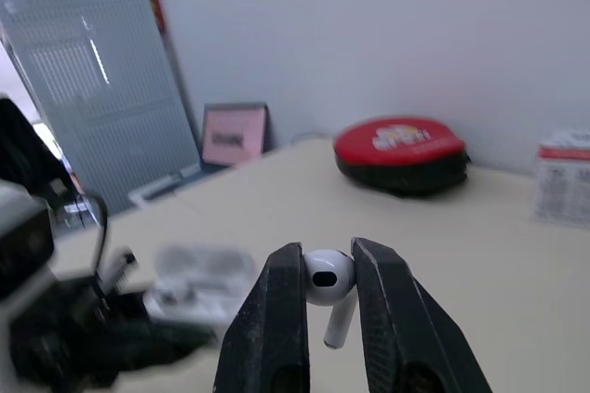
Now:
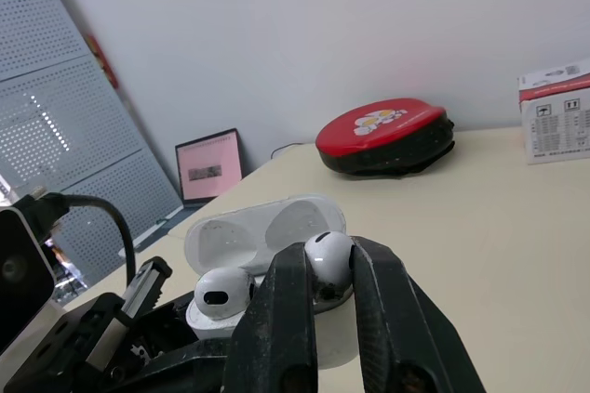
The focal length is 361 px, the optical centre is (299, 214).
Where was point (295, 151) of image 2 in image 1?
[314, 144]
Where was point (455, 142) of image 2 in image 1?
[467, 176]
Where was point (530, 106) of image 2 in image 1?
[544, 164]
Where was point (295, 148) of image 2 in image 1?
[315, 140]
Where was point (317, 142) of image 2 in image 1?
[335, 143]
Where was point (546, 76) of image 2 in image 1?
[571, 137]
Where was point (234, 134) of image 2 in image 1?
[263, 109]
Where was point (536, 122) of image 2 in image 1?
[545, 180]
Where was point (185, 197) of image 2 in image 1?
[204, 156]
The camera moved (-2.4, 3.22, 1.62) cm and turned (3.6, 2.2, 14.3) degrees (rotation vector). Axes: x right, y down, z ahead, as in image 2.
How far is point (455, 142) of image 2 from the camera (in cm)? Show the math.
Same point in image 1: (467, 176)
Lens distortion: small
Without the rotation = (467, 176) rotated by (-3.6, -2.2, -14.3) degrees = (438, 161)
Parallax in y = 161 - 142 = 19 px
Pixels from centre = 161 - 214 = -53 px
Depth = (focal length · move down - pixels from centre · move ahead) / parallax = (361 · 3.22 - (-53) · 1.62) / 19 = (1162.42 - (-85.86)) / 19 = 1248.28 / 19 = 65.7 cm
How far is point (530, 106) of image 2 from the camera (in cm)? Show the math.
Same point in image 1: (544, 164)
Lens distortion: small
Without the rotation = (544, 164) rotated by (-3.6, -2.2, -14.3) degrees = (505, 133)
Parallax in y = 133 - 106 = 27 px
Pixels from centre = 133 - 214 = -81 px
Depth = (focal length · move down - pixels from centre · move ahead) / parallax = (361 · 3.22 - (-81) · 1.62) / 27 = (1162.42 - (-131.22)) / 27 = 1293.64 / 27 = 47.9 cm
